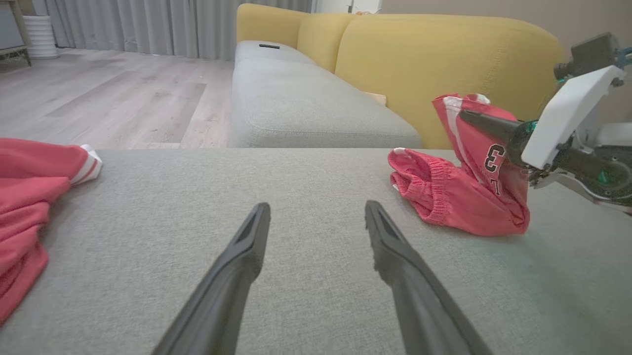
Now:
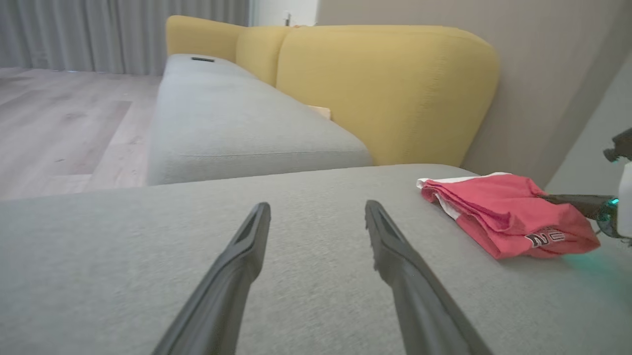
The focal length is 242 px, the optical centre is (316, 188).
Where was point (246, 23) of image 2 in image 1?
[309, 10]
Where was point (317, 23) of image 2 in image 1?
[380, 10]
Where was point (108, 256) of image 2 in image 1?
[239, 181]
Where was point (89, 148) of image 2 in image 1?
[175, 122]
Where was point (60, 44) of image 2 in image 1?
[147, 30]
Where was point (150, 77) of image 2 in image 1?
[220, 61]
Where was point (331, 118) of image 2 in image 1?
[386, 104]
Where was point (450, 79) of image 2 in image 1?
[507, 71]
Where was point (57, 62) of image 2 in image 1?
[144, 46]
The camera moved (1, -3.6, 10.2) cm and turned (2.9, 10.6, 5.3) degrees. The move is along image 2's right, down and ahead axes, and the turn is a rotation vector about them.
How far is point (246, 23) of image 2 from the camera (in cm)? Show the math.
In image 1: (309, 10)
Lens distortion: small
With the camera's turn undone = (309, 10) rotated by (-2.9, -10.6, -5.3) degrees = (249, 27)
Shift in y = 27 − 23 = 4 px, too small to triangulate
Depth ≈ 310.8 cm
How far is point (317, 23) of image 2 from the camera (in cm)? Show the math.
In image 1: (380, 10)
Lens distortion: small
With the camera's turn undone = (380, 10) rotated by (-2.9, -10.6, -5.3) degrees = (318, 29)
Shift in y = 29 − 23 = 6 px, too small to triangulate
Depth ≈ 162.6 cm
